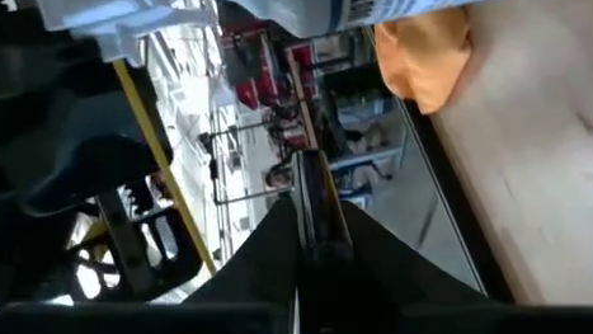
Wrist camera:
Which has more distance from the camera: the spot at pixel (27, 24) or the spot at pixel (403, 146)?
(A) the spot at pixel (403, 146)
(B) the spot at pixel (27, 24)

(A)

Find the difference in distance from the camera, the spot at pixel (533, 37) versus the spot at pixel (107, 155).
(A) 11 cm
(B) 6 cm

(A)

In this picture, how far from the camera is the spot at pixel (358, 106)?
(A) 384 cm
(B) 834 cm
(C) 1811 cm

(A)

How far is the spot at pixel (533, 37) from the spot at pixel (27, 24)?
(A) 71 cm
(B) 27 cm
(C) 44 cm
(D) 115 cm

(B)

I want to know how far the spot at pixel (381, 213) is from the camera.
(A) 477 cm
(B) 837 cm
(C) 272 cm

(A)

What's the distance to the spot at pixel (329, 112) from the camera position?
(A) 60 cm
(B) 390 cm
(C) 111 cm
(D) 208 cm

(B)

